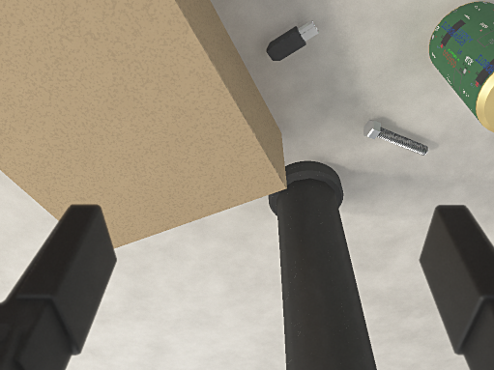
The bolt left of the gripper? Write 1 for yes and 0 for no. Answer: 0
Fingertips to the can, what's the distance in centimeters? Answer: 24.5 cm
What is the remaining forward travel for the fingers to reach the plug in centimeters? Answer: 26.3 cm
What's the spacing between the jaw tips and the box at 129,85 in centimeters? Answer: 21.4 cm
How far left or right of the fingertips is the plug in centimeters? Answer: Right by 2.0 cm
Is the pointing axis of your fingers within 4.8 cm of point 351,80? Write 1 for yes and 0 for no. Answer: 0
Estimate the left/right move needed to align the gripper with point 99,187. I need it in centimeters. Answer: Left by 15.3 cm
